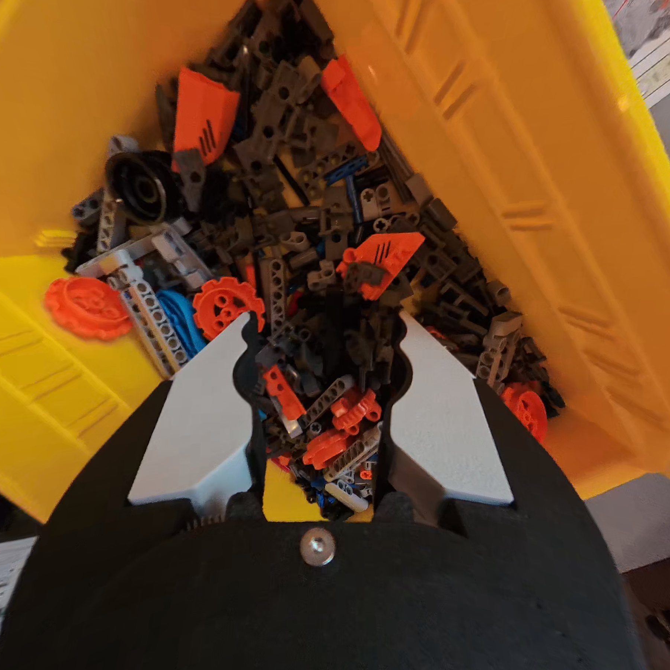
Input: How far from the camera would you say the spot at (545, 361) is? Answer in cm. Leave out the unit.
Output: 17.1
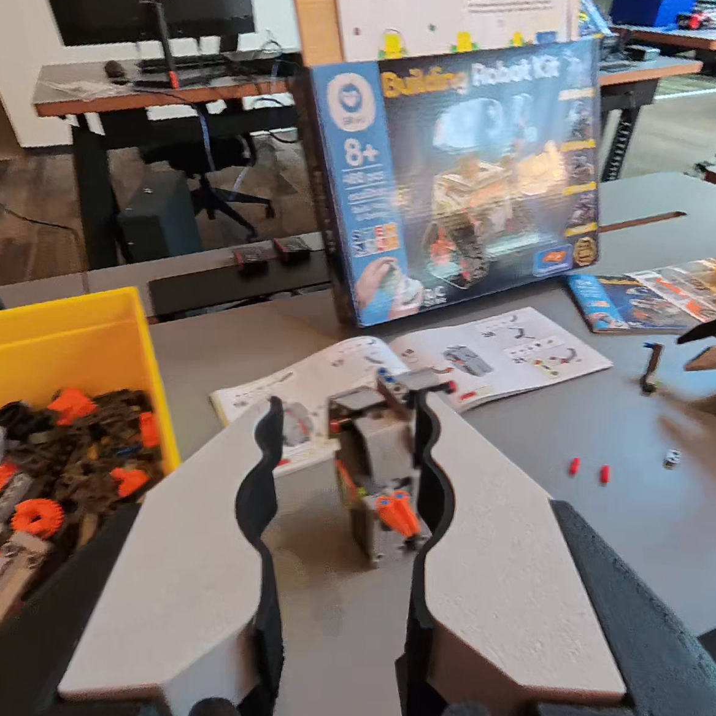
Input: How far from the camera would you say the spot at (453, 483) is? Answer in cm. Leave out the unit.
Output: 9.5
